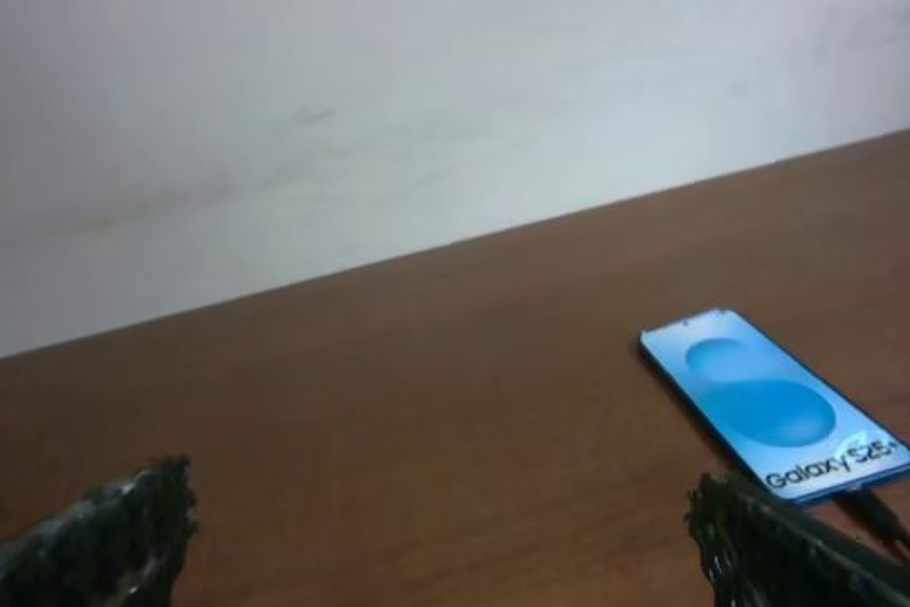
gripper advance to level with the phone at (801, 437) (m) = 0.160
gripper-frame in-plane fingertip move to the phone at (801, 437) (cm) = 18.8 right; 12.0 down
